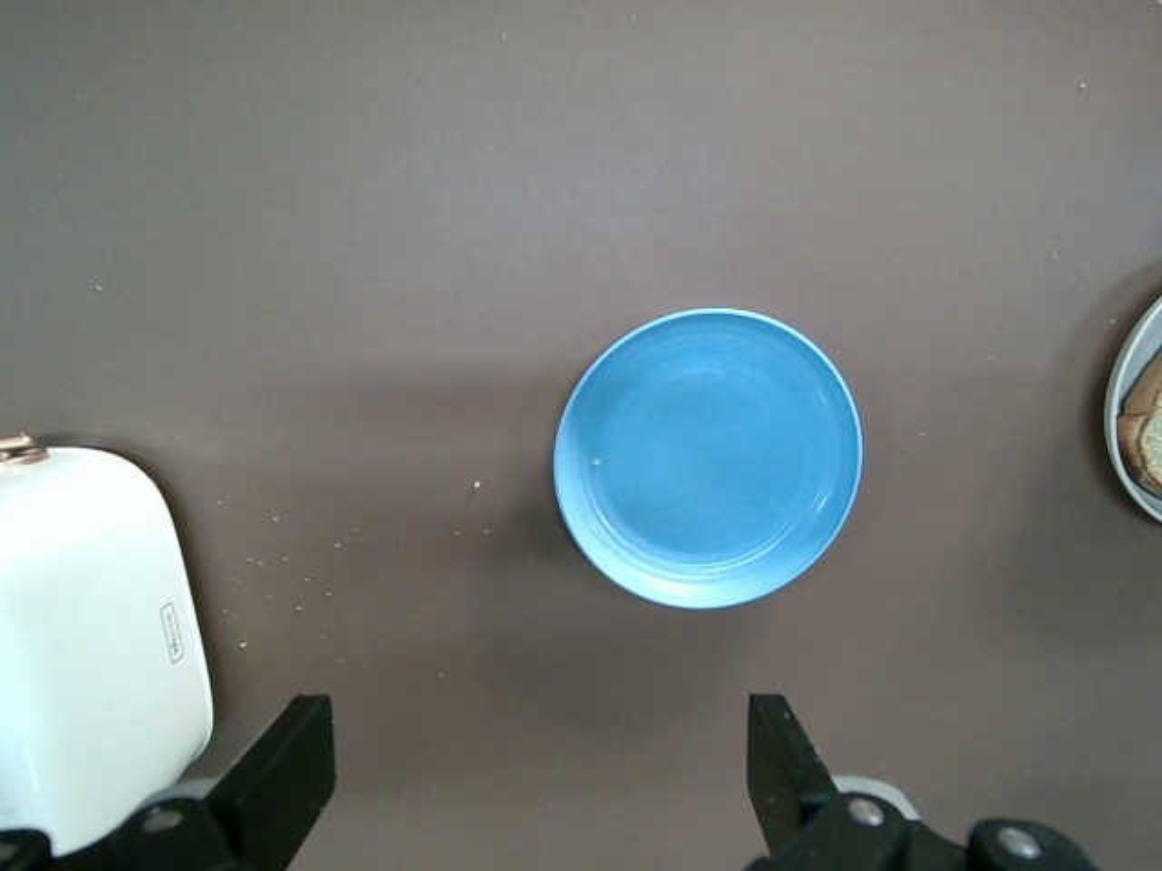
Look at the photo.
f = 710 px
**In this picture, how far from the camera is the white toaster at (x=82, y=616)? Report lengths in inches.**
Approximately 14.1 inches

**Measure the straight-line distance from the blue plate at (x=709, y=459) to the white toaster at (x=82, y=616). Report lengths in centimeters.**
Approximately 36.6 centimeters

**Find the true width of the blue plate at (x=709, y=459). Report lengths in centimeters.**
Approximately 19.9 centimeters

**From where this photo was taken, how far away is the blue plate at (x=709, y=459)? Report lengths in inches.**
Approximately 18.4 inches

